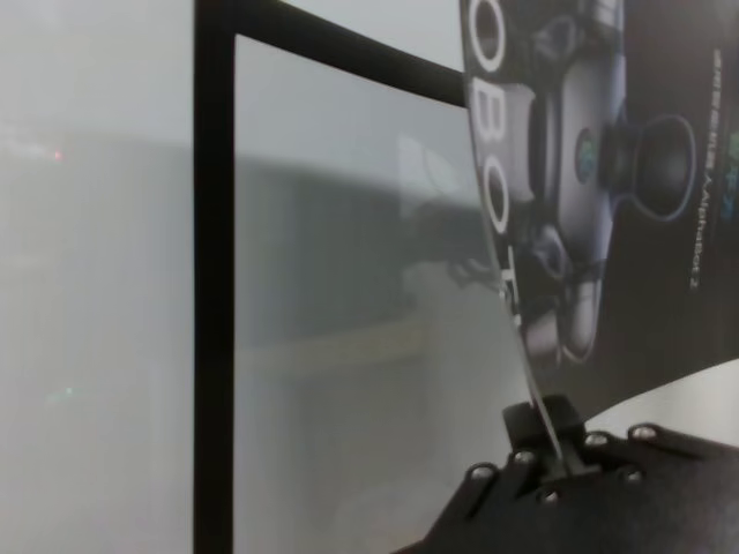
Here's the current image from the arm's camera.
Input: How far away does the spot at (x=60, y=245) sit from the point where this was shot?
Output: 0.187 metres.
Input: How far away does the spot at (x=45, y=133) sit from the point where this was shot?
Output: 0.180 metres.
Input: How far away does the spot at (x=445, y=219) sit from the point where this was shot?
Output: 0.315 metres.
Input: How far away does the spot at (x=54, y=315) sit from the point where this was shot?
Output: 0.187 metres.
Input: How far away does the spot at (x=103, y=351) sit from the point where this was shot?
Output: 0.197 metres.
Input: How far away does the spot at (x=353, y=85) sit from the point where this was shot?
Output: 0.267 metres.
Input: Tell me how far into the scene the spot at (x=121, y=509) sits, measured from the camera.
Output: 0.205 metres.
